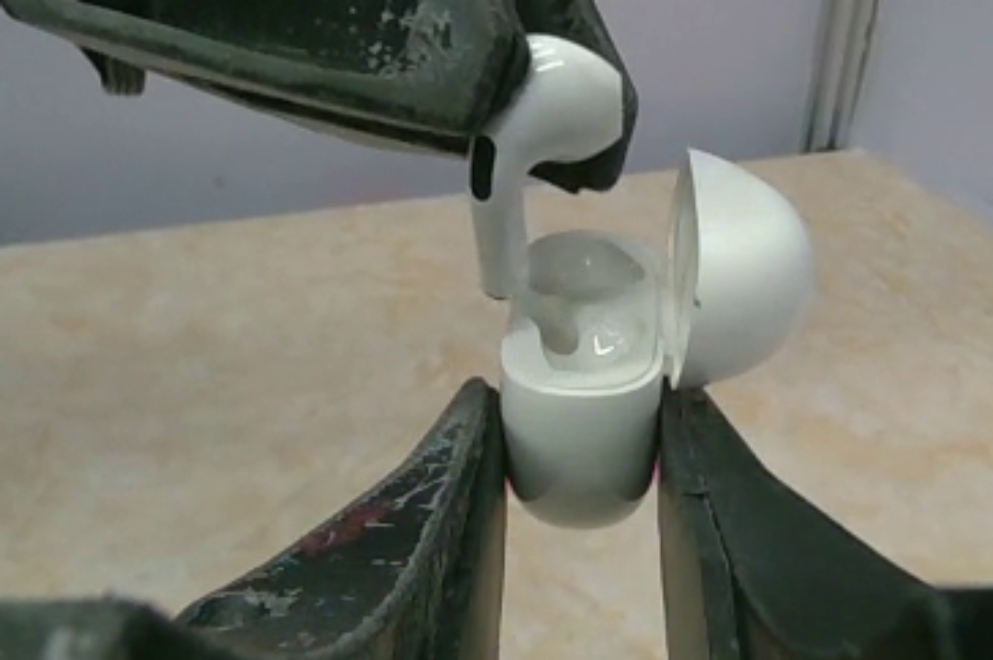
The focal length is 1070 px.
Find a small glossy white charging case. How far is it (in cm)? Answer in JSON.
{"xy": [609, 317], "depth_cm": 13.4}
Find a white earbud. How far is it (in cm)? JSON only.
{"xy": [566, 113], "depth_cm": 11.7}
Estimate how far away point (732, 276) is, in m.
0.128
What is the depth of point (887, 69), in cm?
91.4
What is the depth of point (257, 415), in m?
0.520
